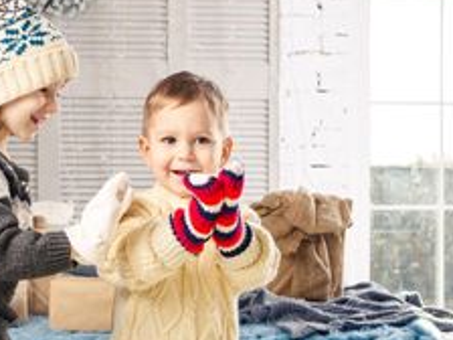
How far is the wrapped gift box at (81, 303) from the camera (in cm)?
246.7
